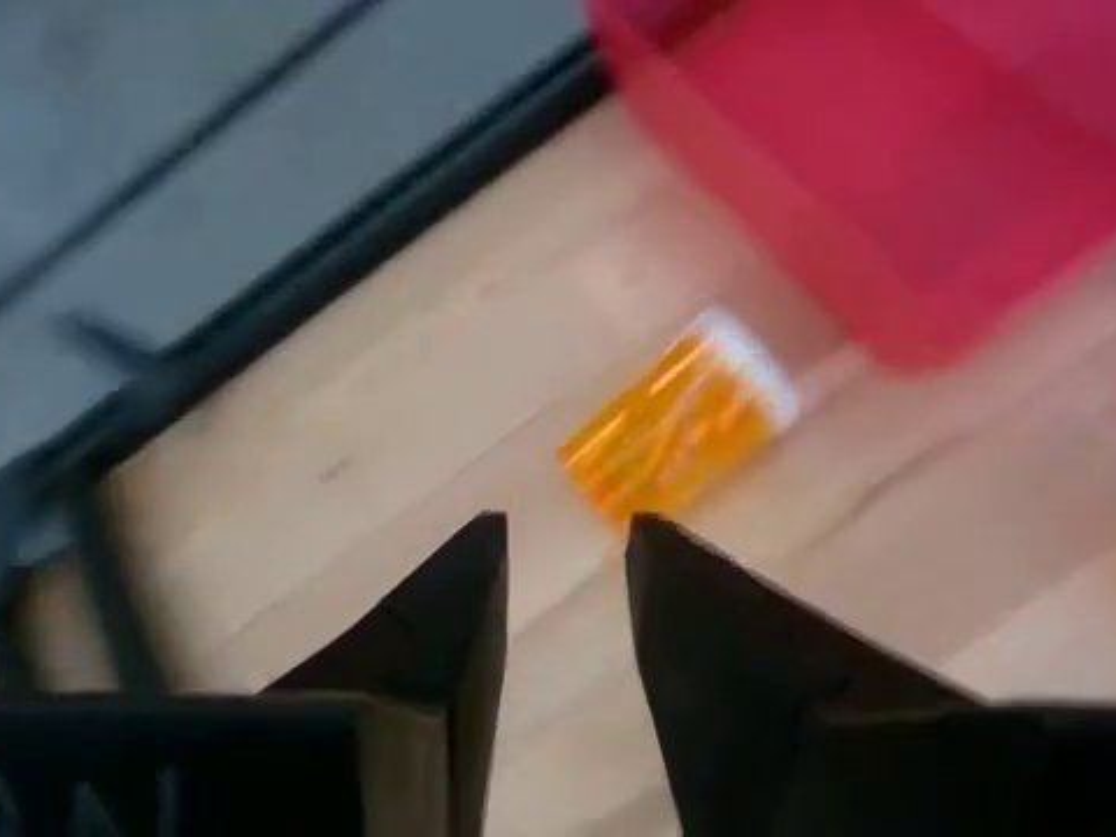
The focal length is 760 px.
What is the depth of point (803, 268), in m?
0.239
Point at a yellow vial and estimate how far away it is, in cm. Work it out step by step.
Pixel: (710, 405)
Edges: (599, 507), (764, 351)
Size in the image = sqrt((764 - 599)**2 + (507 - 351)**2) = 227 px
Real size ~ 7.4 cm
Distance from the camera = focal length * real size / size in the image = 760 * 7.4 / 227 = 24.8 cm
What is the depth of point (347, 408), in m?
0.292
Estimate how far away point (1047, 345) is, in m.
0.226
